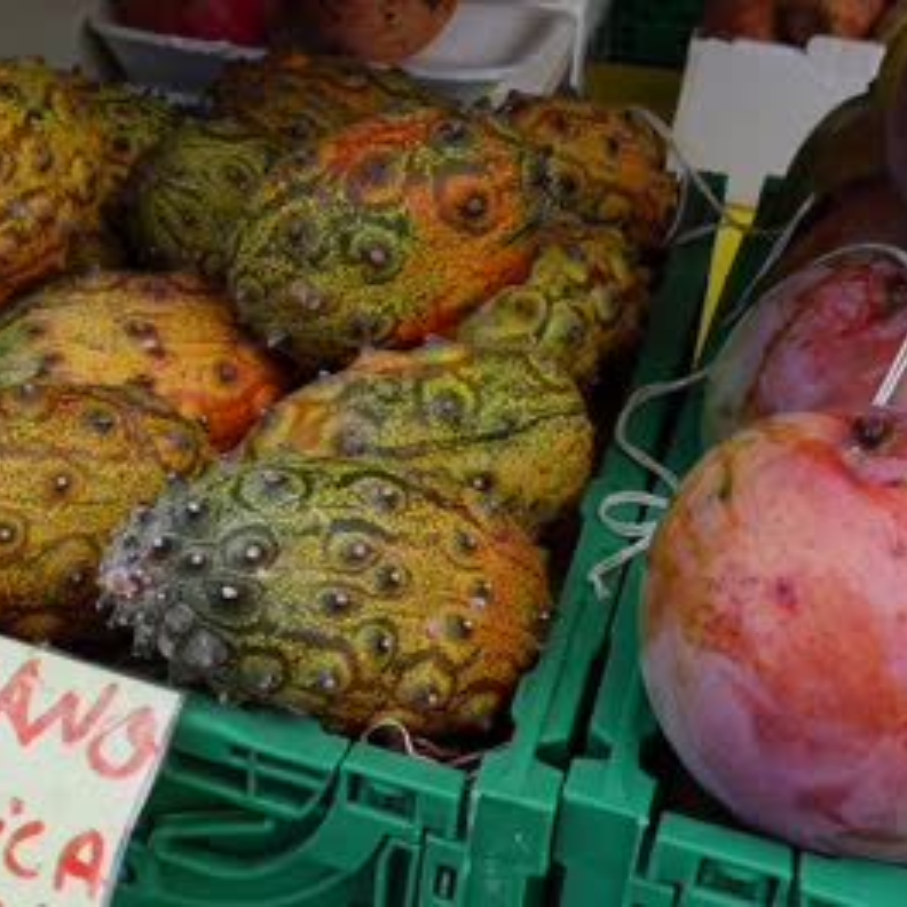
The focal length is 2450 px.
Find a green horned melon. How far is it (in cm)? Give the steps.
Position in the image: (331, 596)
Edges: (104, 558), (544, 626)
Size in the image = √((544 − 104)² + (626 − 558)²) = 445 px
Physical size ≈ 12.0 cm
Depth = focal length × physical size / size in the image = 2450 × 12.0 / 445 = 66.1 cm
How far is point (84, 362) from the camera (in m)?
0.766
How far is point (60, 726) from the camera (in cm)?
65.8
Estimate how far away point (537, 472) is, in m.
0.725
